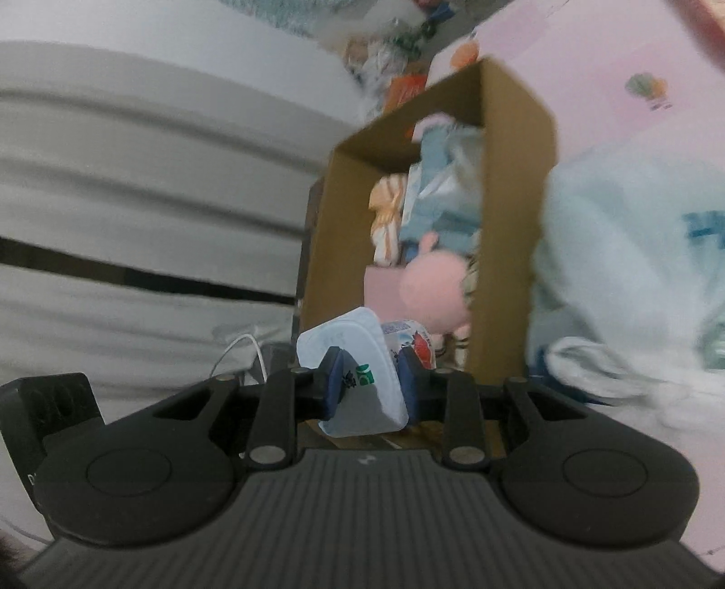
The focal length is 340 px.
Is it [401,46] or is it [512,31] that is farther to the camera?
[401,46]

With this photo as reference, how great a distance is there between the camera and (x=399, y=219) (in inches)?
18.42

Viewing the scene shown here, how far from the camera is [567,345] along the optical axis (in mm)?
169

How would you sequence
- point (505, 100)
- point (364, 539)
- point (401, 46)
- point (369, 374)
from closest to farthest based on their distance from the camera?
point (364, 539)
point (369, 374)
point (505, 100)
point (401, 46)

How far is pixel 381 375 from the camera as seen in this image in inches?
4.84

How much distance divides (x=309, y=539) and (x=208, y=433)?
0.114 feet

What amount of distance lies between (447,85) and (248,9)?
1.97 meters

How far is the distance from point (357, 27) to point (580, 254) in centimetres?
174.1

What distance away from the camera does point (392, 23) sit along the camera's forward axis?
4.338 feet

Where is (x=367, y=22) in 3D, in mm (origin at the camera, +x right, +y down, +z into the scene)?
(-6, -1307, 1311)

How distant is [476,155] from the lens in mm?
305

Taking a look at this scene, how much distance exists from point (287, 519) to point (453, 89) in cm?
37.8

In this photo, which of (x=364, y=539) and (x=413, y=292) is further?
(x=413, y=292)

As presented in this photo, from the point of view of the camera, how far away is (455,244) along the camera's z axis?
1.138ft

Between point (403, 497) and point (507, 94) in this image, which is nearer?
point (403, 497)

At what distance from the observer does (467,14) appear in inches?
40.76

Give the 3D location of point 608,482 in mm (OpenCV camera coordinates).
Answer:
(44, 36, 43)

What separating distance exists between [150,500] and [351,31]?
186.8 centimetres

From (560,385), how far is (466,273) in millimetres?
149

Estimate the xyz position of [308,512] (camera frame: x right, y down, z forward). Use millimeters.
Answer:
(-9, 35, 44)

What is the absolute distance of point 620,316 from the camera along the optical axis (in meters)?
0.14

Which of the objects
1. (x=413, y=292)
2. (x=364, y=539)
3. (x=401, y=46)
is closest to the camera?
(x=364, y=539)

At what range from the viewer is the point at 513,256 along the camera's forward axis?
0.767 feet
